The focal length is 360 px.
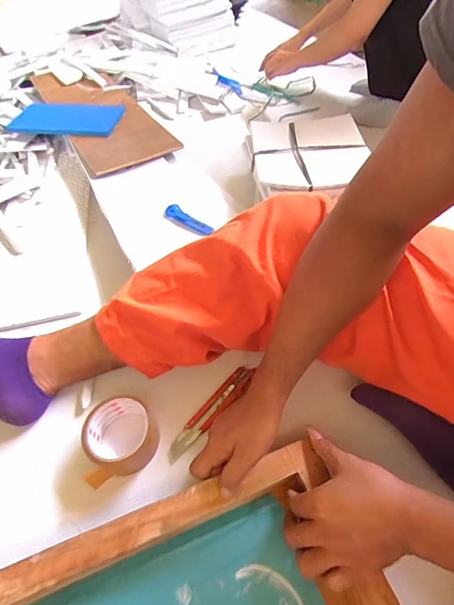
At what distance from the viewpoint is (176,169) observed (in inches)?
34.53

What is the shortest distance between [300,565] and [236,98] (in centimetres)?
111.0

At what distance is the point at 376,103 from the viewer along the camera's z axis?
93.9cm

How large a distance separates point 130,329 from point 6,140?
78.6 cm

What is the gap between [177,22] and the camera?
4.016ft

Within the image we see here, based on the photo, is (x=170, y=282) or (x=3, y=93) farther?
(x=3, y=93)

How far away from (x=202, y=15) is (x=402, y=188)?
128.8cm

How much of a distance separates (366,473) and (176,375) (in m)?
0.304

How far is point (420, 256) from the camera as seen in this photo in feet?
1.311

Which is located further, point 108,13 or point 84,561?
point 108,13

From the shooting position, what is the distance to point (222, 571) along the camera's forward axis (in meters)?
0.404

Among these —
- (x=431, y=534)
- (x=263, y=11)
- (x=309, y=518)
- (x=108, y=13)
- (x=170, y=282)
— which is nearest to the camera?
(x=431, y=534)

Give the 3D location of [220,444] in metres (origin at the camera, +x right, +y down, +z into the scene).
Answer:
(-0.008, 0.167, 0.422)

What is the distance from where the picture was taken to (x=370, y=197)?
13.40 inches

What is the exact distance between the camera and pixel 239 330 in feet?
1.603

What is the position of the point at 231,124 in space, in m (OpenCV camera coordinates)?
(0.013, -0.499, 1.010)

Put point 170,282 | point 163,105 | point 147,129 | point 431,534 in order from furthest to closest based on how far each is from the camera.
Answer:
1. point 163,105
2. point 147,129
3. point 170,282
4. point 431,534

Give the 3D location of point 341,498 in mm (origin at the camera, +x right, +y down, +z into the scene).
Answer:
(115, 195, 358)

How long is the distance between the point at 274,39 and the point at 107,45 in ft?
3.179

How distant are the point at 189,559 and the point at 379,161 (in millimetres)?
471

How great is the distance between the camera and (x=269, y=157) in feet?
2.516

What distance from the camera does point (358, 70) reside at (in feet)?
3.708

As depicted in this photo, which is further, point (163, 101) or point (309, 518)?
point (163, 101)
